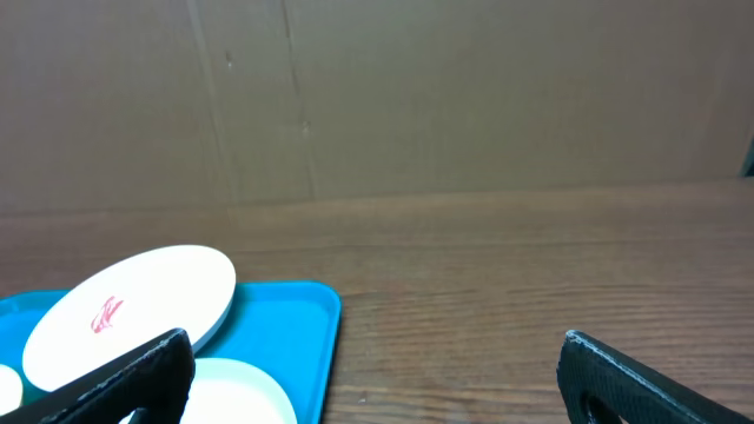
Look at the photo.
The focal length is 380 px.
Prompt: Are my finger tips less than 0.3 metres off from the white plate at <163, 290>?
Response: No.

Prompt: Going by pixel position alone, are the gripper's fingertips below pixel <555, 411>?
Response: No.

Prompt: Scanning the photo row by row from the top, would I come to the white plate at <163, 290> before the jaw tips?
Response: Yes.

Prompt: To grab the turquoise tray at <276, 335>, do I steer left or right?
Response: Left.

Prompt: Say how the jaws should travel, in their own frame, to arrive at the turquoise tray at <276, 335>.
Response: Left 0.093 metres, down 0.185 metres and forward 0.206 metres.

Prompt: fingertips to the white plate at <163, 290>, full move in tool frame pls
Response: Left 0.237 metres, down 0.186 metres and forward 0.276 metres.

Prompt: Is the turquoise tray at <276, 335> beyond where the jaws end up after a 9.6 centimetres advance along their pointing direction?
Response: Yes.

